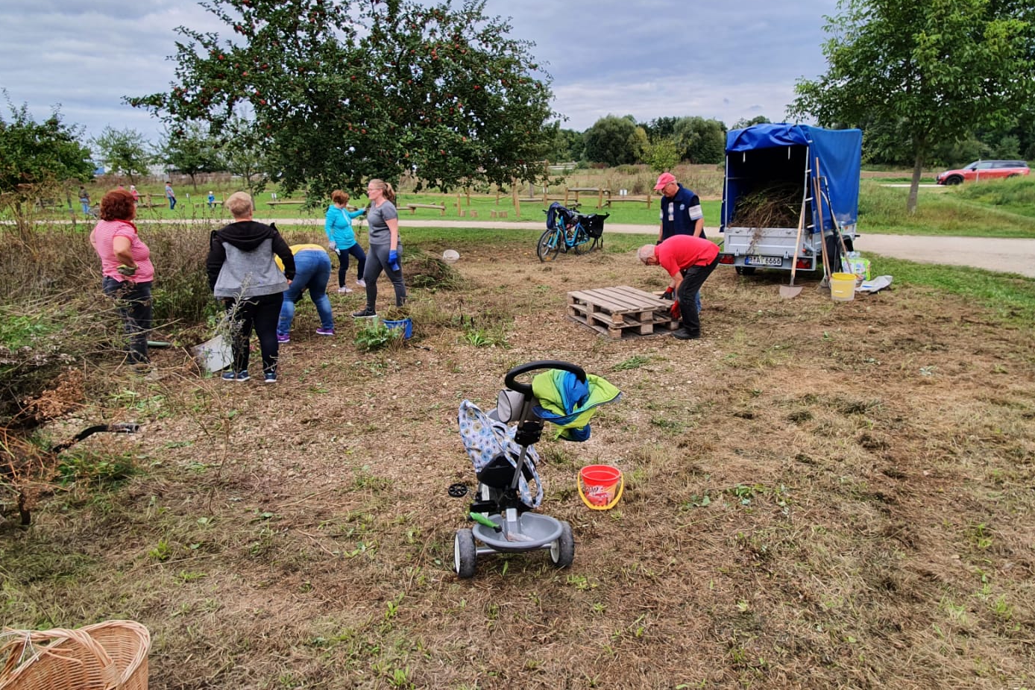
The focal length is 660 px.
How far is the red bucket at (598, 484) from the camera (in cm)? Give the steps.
Opposite edges: (577, 486), (624, 486)
True size ≈ 25.0 cm
Apparent size = 624 - 577 = 47 px
Distance from the camera = focal length · true size / apparent size = 660 · 25.0 / 47 = 351.1 cm
